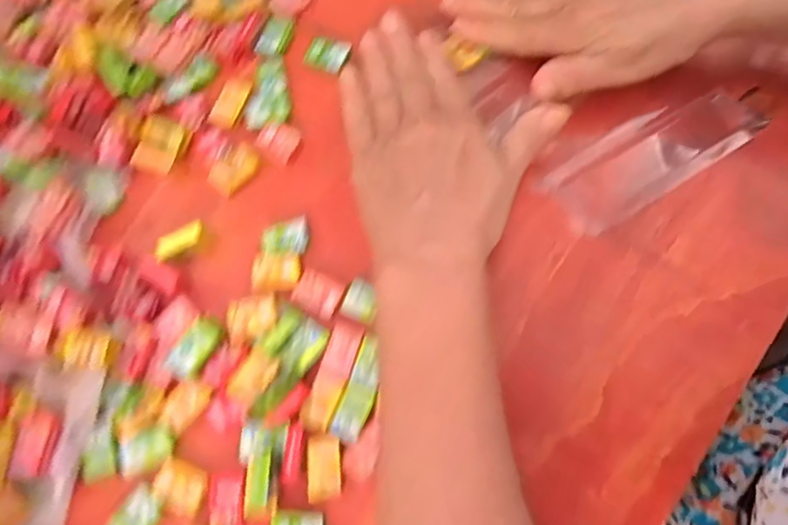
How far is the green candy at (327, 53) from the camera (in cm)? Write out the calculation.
Edges: (309, 45), (348, 59)
Real size ≈ 2.7 cm
Apparent size = √((348 - 309)² + (59 - 45)²) = 41 px
Focal length ≈ 570 px
Depth = focal length × real size / apparent size = 570 × 2.7 / 41 = 37.5 cm
